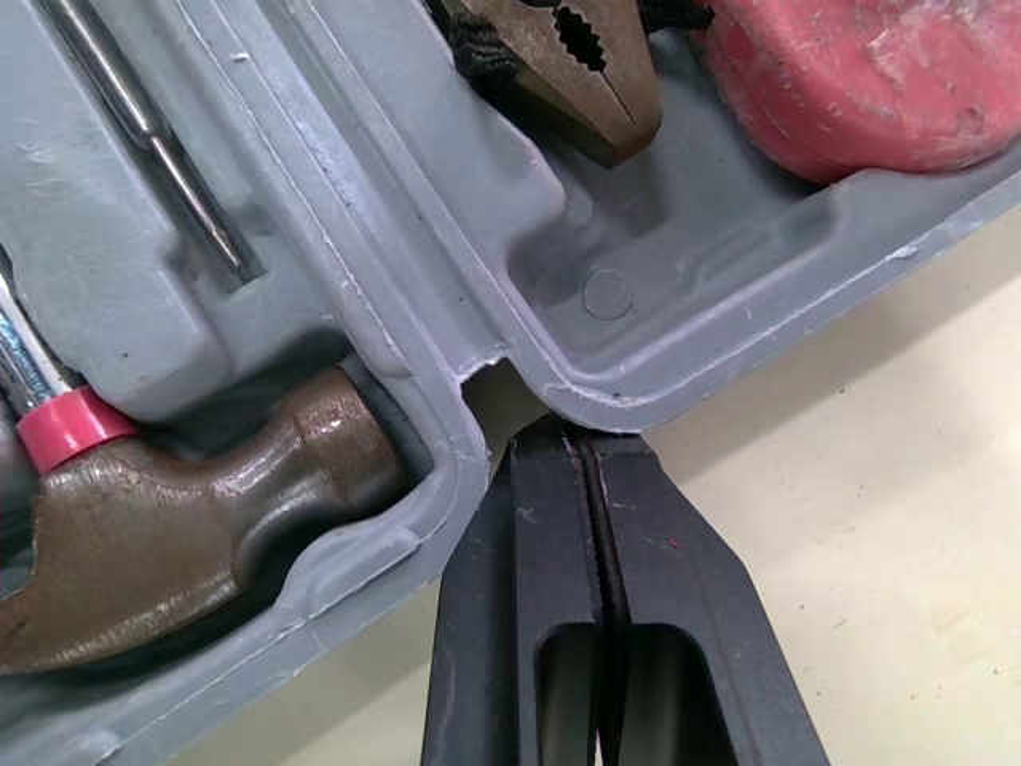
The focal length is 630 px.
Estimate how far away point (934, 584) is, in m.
0.11
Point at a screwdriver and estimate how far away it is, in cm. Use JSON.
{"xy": [139, 118], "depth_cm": 9.0}
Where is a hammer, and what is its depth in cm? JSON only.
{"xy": [147, 538], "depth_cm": 8.2}
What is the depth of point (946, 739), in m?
0.11
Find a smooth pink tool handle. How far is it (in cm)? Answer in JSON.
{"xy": [75, 422], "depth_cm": 8.3}
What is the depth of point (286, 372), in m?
0.09
